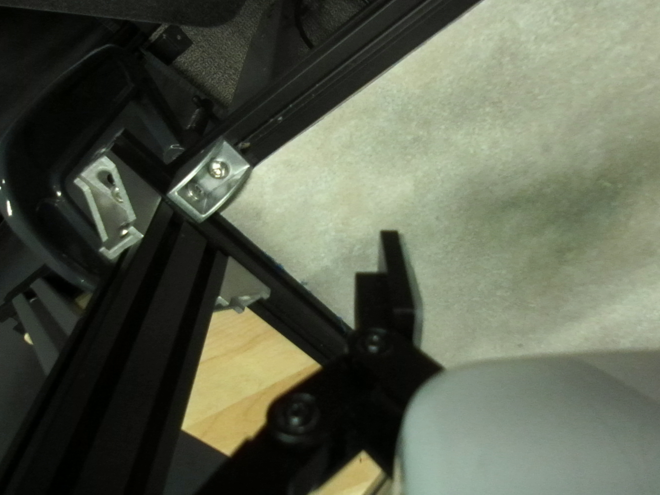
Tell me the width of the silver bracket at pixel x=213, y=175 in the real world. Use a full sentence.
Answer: The true width of the silver bracket at pixel x=213, y=175 is 2.3cm.
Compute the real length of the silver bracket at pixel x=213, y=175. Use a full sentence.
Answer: The span of the silver bracket at pixel x=213, y=175 along its longest direction is 3.4cm.
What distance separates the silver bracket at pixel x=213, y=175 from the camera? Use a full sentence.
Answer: In camera coordinates, the silver bracket at pixel x=213, y=175 has a depth of 22.6cm.
